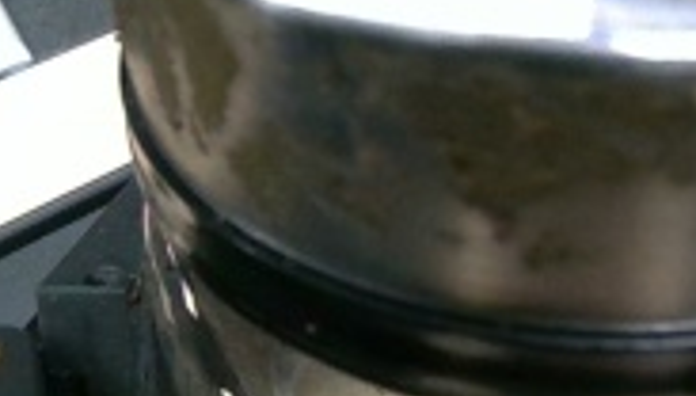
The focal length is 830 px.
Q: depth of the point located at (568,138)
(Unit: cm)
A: 4.0
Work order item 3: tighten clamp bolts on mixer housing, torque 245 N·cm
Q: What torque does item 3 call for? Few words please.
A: 245 N·cm
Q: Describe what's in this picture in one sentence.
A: A blurry close-up of a shiny, rounded metallic object with a dark band around it, with a dark angular part and a white surface behind it on the left.
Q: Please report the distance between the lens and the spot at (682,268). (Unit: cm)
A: 4.4
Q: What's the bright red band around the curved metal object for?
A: The band is black, not red.
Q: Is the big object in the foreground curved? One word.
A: Yes
